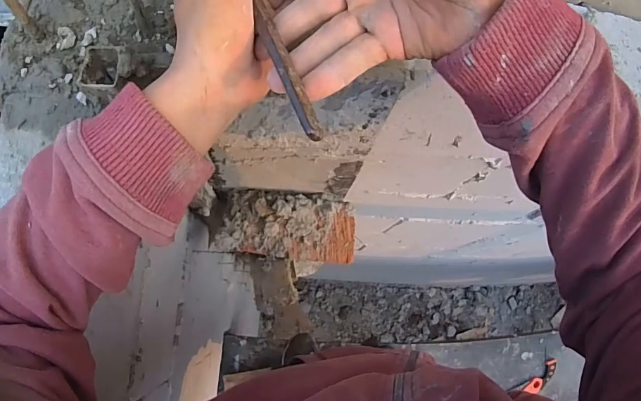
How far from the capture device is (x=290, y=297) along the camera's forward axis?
0.553 metres

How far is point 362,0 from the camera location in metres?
0.211

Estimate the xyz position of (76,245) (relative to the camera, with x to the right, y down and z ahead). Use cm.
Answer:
(-12.9, 2.9, 20.6)

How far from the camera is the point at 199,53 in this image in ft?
0.677

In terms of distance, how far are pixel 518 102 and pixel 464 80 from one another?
3.0 centimetres

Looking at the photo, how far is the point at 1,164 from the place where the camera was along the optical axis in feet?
0.949

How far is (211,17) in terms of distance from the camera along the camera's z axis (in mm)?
203

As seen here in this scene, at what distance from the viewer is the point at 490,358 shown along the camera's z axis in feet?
4.482

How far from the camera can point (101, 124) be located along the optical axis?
0.209m

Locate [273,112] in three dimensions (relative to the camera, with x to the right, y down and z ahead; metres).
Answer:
(-0.042, -0.081, 0.389)

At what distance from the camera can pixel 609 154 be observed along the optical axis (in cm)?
19.1

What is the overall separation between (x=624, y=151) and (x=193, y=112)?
23.9 cm

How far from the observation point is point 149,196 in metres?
0.220

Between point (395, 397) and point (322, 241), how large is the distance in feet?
1.245

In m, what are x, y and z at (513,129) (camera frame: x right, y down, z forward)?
(0.100, -0.032, 0.203)
